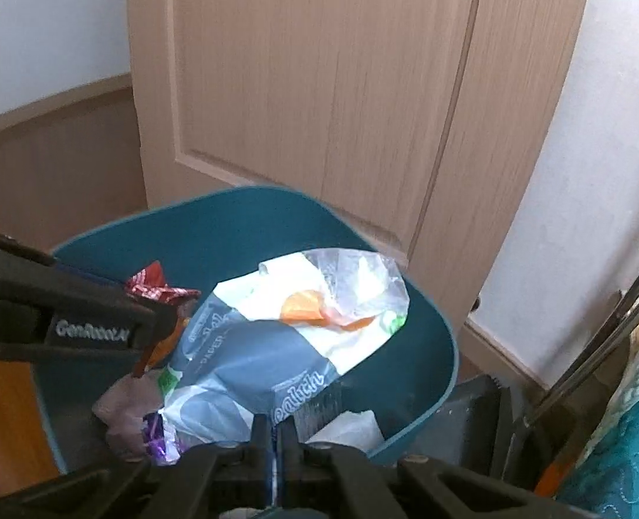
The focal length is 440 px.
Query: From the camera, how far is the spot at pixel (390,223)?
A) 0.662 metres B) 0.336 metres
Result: A
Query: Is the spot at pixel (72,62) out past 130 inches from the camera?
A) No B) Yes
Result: A
